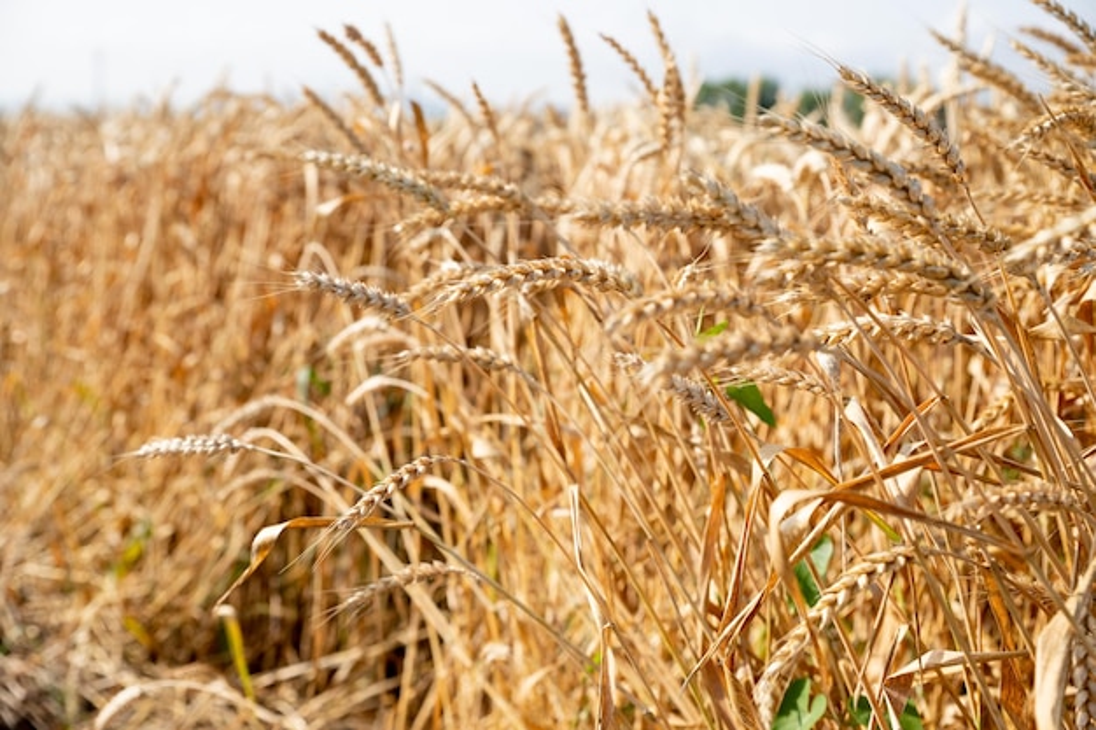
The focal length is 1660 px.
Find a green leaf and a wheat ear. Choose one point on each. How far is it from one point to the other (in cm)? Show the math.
Green leaf: pixel (820, 568), depth: about 84.5 cm
Wheat ear: pixel (820, 622), depth: about 68.5 cm
Difference in the image plane: about 2.6 cm
Depth difference = 84.5 - 68.5 = 16.0 cm
Distance = sqrt(difference in the image plane^2 + depth difference^2) = sqrt(2.6^2 + 16.0^2) = 16.2 cm
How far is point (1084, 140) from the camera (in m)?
0.754
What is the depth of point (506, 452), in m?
1.103
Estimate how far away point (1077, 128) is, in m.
0.744
